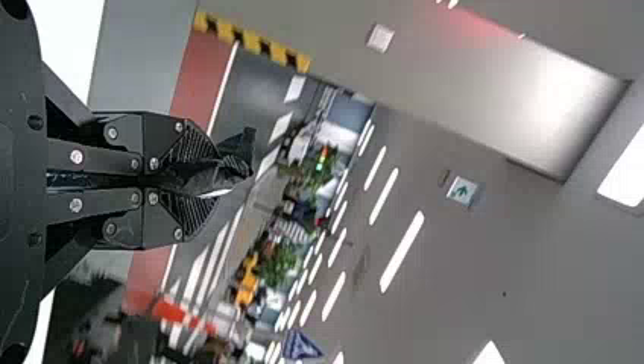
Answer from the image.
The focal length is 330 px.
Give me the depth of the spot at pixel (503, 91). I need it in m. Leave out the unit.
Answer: 2.02
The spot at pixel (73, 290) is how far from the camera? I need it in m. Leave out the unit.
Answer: 1.57
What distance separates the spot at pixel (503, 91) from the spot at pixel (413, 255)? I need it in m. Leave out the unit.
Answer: 2.52
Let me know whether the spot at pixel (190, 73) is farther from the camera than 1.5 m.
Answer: Yes
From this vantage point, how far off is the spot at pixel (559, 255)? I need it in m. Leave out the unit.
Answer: 1.99
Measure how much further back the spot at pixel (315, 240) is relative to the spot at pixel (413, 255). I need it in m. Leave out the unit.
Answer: 4.51
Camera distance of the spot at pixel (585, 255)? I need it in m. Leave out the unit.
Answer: 1.82
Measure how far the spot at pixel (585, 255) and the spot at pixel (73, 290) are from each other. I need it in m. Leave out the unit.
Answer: 2.69
